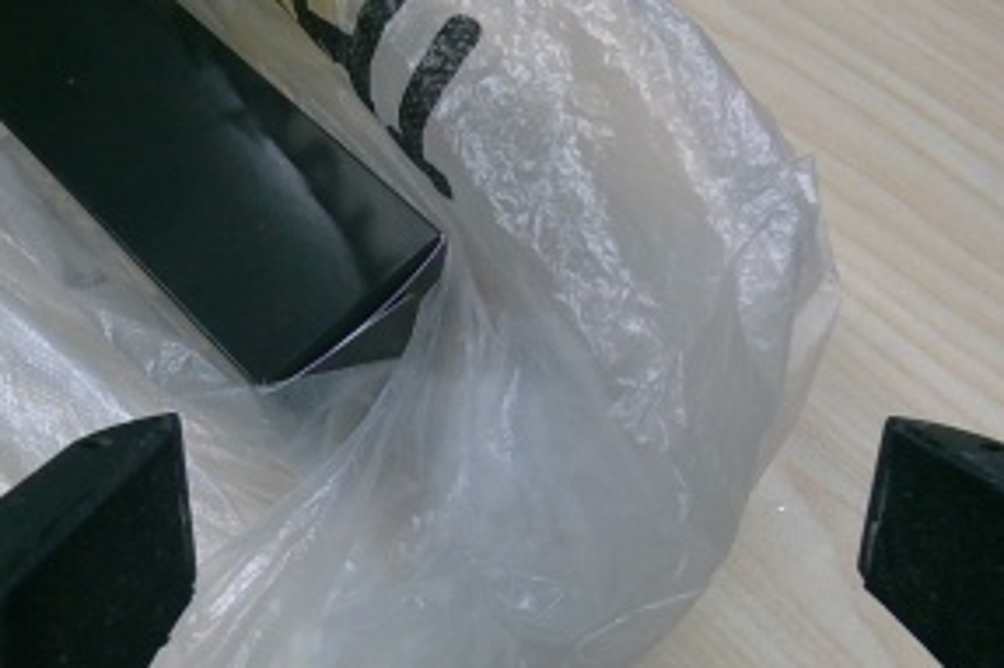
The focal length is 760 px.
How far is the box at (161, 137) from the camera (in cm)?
18.6
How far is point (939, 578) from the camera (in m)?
0.083
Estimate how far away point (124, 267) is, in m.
0.215
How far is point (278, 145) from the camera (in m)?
0.175
